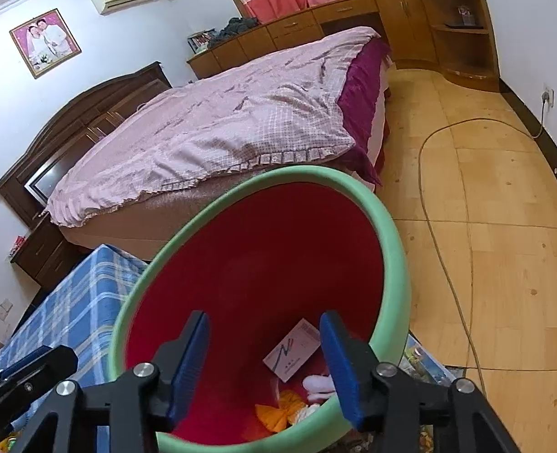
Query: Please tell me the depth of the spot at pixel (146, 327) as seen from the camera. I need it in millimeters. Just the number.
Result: 234
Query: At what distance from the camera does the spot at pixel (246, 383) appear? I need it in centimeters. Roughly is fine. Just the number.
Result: 33
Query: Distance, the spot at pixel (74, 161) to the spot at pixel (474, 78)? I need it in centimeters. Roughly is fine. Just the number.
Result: 310
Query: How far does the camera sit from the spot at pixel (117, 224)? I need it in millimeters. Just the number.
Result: 997
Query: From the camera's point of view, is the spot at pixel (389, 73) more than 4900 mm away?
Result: No
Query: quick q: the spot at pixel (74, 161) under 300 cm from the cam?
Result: Yes
